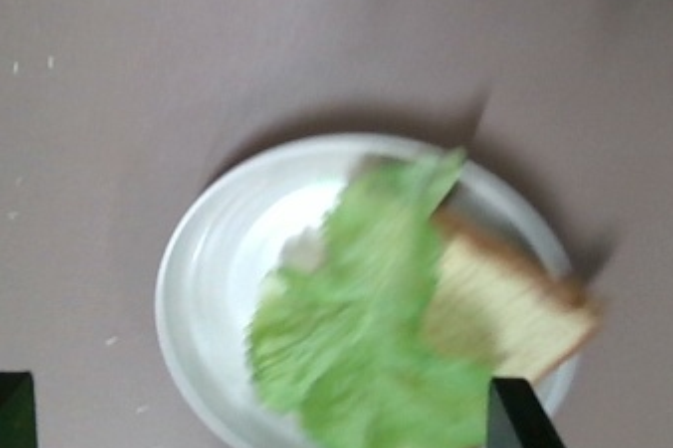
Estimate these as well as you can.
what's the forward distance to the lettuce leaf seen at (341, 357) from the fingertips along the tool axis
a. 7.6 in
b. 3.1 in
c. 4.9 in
a. 7.6 in
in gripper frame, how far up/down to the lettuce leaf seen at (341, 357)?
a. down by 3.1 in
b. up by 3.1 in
a. down by 3.1 in
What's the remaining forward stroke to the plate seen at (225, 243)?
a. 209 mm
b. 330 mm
a. 209 mm
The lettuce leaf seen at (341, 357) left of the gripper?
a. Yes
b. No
b. No
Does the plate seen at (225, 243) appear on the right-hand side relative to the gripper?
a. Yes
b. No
b. No
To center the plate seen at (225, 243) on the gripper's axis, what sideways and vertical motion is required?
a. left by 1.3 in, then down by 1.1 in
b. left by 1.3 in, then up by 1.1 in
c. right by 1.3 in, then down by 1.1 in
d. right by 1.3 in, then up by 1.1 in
a. left by 1.3 in, then down by 1.1 in
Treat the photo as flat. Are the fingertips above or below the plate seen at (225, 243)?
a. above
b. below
b. below
